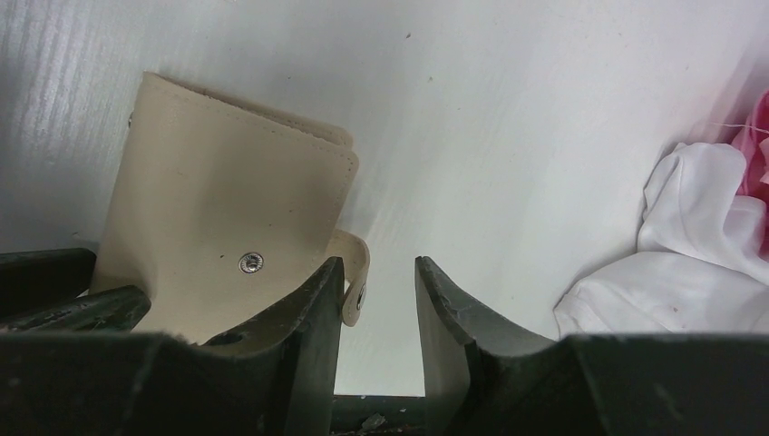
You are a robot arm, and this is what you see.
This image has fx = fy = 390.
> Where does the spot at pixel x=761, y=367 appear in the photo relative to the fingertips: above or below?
below
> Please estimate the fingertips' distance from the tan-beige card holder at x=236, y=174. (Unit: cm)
6 centimeters
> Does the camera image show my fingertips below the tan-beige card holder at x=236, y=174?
yes
